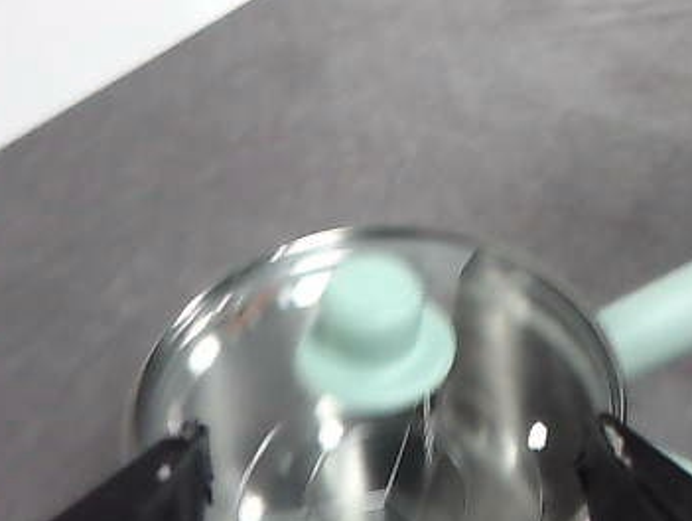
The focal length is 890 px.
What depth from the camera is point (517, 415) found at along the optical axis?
1.134 feet

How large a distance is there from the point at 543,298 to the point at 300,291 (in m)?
0.091

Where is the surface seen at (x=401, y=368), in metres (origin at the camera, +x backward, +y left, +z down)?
(-0.270, -0.017, 0.032)

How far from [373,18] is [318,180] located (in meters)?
0.259

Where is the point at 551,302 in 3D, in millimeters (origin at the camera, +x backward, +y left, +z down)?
(-328, -76, 16)

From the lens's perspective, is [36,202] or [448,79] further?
[448,79]

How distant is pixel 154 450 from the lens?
113 millimetres

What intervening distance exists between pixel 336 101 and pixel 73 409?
338 mm

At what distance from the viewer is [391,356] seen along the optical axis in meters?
0.268

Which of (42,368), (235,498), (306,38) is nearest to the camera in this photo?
(235,498)

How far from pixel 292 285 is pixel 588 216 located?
1.015ft

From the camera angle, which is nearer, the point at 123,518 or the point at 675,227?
the point at 123,518

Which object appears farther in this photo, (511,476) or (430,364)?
(511,476)

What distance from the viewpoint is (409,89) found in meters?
0.726

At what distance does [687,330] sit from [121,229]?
0.391 m

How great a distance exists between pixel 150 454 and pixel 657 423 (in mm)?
387

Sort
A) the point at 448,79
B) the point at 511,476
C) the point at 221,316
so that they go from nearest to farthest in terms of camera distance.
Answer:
the point at 221,316 < the point at 511,476 < the point at 448,79

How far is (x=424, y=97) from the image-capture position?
28.19 inches

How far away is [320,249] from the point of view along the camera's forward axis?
341mm

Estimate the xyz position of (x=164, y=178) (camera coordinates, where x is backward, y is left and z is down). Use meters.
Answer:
(-0.655, 0.131, -0.059)

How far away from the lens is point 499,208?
1.961 feet

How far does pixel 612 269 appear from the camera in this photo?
0.541 m

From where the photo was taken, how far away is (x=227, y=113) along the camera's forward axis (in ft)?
2.358
